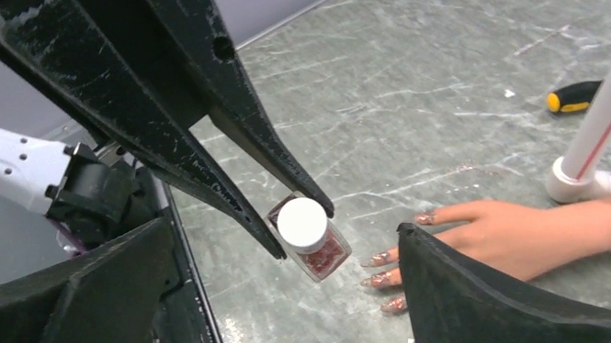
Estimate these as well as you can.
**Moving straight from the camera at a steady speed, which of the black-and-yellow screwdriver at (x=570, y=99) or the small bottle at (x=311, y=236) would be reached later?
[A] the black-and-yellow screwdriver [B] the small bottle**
[A] the black-and-yellow screwdriver

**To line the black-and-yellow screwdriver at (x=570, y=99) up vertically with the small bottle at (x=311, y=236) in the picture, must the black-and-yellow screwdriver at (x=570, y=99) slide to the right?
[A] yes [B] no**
[B] no

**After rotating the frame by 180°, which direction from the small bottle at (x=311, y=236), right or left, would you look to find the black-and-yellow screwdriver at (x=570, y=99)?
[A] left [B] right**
[A] left

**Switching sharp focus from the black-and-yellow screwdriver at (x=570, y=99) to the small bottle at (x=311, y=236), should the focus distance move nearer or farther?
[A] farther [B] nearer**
[B] nearer

